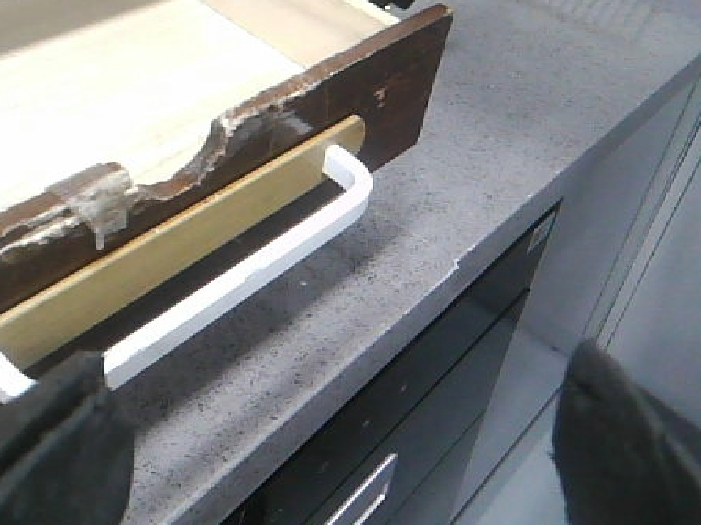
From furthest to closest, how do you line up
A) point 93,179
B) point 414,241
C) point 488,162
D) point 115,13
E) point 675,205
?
1. point 675,205
2. point 488,162
3. point 414,241
4. point 115,13
5. point 93,179

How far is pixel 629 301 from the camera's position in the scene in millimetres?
1264

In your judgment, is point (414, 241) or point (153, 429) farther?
point (414, 241)

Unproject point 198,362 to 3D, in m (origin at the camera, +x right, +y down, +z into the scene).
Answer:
(-0.082, 0.054, 0.418)

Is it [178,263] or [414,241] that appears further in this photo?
[414,241]

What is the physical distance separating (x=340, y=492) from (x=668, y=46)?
495 mm

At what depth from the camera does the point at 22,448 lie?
8.3cm

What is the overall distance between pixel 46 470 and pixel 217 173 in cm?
19.7

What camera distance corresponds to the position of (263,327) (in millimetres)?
439

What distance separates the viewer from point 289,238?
0.281 m

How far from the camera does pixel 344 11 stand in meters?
0.377

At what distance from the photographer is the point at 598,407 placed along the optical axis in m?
0.095

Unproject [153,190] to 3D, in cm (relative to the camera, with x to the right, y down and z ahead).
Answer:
(-6.6, -2.4, 25.6)

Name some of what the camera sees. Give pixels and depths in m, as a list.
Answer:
- handle (206, 294): 0.259 m
- drawer (80, 82): 0.380 m

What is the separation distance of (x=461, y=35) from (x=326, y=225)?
0.464 m

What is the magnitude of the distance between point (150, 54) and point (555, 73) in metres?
0.387

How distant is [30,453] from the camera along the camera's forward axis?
8.4 cm

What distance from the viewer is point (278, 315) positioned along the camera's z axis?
447 millimetres
